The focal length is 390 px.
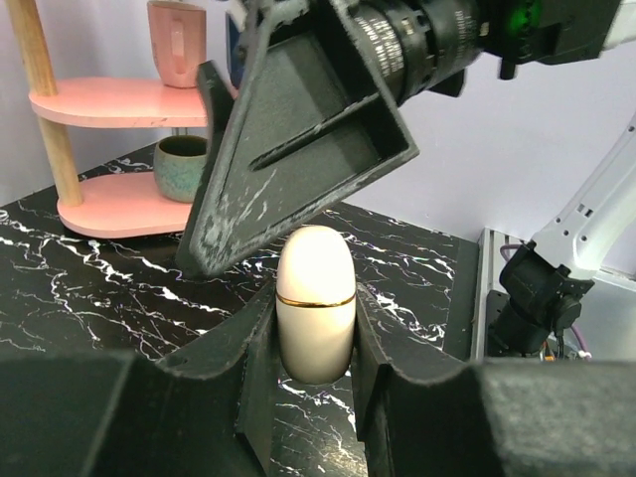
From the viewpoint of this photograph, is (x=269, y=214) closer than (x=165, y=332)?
Yes

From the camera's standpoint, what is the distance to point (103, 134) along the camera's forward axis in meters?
0.756

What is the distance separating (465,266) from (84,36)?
758 millimetres

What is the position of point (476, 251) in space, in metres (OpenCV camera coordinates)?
(0.293, 0.018, 0.721)

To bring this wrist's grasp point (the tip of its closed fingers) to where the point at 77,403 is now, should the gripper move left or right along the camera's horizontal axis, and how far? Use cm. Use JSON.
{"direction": "left", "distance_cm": 1.8}

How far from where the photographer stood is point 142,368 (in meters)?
0.035

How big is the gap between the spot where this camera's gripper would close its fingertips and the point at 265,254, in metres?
0.470

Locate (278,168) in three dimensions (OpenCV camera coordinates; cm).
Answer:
(-1.3, -2.4, 12.8)

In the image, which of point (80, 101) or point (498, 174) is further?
point (498, 174)

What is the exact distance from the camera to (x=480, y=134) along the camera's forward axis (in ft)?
2.319

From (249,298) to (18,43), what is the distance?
420mm

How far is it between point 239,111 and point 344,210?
0.649 metres

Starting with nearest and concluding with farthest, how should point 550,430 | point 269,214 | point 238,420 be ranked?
1. point 550,430
2. point 238,420
3. point 269,214

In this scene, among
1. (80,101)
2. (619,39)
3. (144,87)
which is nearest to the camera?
(619,39)

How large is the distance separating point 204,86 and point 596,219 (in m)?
0.398

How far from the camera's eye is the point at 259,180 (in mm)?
125

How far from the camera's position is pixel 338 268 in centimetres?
10.4

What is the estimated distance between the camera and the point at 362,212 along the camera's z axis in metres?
0.769

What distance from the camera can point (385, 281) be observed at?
60.4 centimetres

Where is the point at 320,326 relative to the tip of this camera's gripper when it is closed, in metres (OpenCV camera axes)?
(0.002, 0.003, -0.049)

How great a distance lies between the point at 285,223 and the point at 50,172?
719 millimetres

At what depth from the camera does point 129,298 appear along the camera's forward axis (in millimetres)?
496

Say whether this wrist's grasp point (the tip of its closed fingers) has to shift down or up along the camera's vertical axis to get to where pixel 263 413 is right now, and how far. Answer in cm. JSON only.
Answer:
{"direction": "down", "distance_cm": 2.0}

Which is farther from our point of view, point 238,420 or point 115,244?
point 115,244

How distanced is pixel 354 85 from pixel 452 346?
1.514 feet

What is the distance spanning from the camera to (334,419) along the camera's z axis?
406 mm

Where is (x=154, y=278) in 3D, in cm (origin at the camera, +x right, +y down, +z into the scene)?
(-22.8, 5.1, 53.3)
